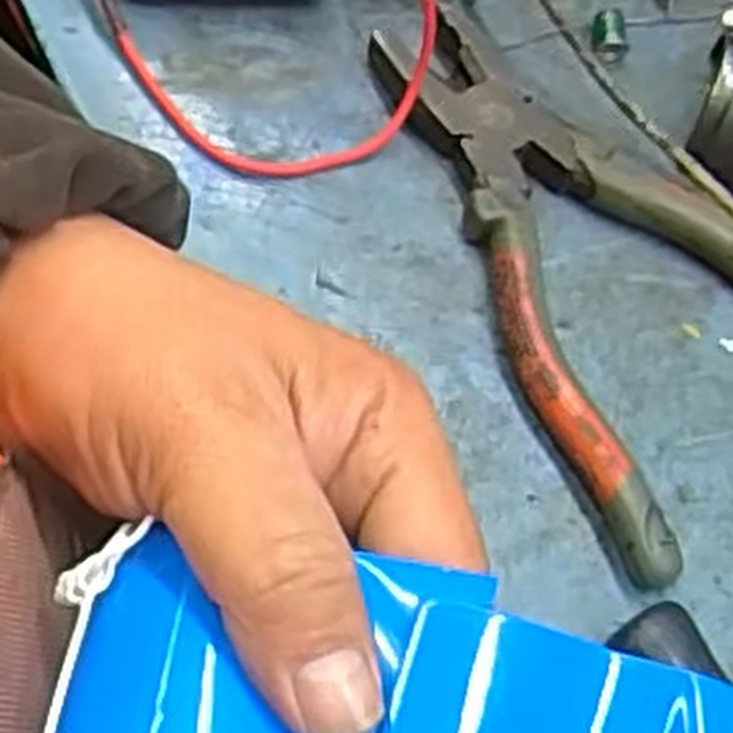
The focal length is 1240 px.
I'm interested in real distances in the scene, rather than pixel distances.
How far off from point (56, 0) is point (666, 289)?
0.22 m

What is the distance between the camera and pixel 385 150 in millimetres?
390

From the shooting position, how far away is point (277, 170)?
1.260 feet

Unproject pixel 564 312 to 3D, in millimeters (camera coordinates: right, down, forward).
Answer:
(60, -16, 373)

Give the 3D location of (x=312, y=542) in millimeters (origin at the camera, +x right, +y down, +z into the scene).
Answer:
(-10, 31, 218)

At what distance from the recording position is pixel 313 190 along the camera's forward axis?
1.253 ft

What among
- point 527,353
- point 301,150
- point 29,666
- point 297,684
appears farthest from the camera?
point 301,150

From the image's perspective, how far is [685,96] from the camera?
1.388 ft

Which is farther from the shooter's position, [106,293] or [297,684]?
[106,293]

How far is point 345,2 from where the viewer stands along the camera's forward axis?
41.9cm

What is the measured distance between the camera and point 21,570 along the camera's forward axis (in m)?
0.24

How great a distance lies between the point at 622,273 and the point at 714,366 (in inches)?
1.57

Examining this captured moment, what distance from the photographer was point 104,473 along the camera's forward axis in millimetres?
239

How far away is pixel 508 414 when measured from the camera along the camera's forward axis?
0.35 meters

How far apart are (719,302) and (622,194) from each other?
45 mm

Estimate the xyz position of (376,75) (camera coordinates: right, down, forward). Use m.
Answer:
(0.003, -0.094, 0.404)

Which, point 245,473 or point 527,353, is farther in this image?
point 527,353

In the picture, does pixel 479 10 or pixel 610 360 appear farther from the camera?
pixel 479 10

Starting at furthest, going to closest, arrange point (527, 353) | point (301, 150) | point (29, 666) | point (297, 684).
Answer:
point (301, 150) → point (527, 353) → point (29, 666) → point (297, 684)

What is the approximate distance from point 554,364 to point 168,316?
137mm

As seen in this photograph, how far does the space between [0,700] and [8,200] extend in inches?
3.81

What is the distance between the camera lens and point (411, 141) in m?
0.39

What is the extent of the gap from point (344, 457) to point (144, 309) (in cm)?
4.9
